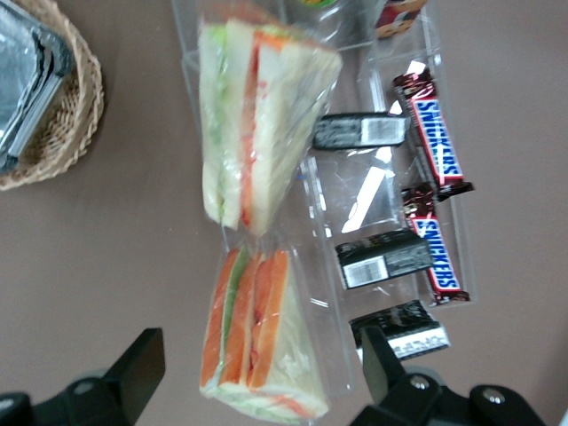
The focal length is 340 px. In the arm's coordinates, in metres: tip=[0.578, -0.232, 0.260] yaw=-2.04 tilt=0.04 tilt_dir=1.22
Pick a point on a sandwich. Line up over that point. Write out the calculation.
Sandwich: at (254, 341)
Spot straight below the gripper: (278, 281)
Error right in the image ≈ -0.011 m
Error up in the image ≈ -0.022 m
Image right, in the arm's axes = (cos(yaw), sin(yaw)) = (cos(-2.04), sin(-2.04)) = (-0.452, -0.892)
Image up, in the arm's axes = (-sin(yaw), cos(yaw)) = (0.892, -0.452)
Move = error right × image right + error up × image up = -0.011 × (-0.452, -0.892) + (-0.022) × (0.892, -0.452) = (-0.015, 0.020) m
New position = tip + move = (0.578, -0.232) + (-0.015, 0.020) = (0.563, -0.212) m
Distance to move = √((-0.015)² + 0.020²) = 0.025 m
Lined up to begin with (within 0.02 m)? 0.025 ≥ 0.02, so no
